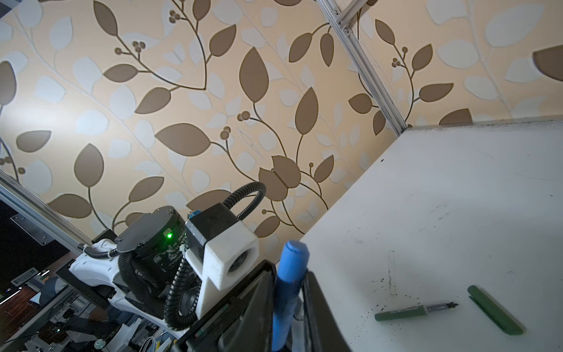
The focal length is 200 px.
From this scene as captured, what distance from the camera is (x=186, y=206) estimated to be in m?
0.643

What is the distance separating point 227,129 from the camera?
0.641 metres

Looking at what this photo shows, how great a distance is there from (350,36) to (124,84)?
2.344 ft

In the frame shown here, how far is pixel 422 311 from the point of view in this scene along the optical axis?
0.295 meters

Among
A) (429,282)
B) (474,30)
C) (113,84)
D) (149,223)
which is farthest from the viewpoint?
(113,84)

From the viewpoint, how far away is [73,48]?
1.711 ft

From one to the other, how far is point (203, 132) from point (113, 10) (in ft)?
1.202

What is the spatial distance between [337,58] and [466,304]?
69.7 cm

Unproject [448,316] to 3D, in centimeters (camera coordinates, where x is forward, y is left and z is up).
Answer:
(27.9, -22.6, -19.3)

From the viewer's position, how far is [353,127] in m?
0.748

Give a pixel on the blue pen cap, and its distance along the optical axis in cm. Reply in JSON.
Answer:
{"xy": [287, 286], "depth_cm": 8.6}

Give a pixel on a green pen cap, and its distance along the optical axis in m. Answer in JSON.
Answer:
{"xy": [495, 309], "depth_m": 0.245}

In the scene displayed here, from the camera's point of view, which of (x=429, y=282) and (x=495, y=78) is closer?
(x=429, y=282)

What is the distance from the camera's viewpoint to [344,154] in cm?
75.5

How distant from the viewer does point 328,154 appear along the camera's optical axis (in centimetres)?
73.7

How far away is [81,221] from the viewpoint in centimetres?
58.2

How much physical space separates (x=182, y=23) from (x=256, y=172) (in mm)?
465

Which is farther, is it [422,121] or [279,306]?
[422,121]

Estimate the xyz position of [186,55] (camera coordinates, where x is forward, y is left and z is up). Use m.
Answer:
(0.587, 0.304, 0.324)
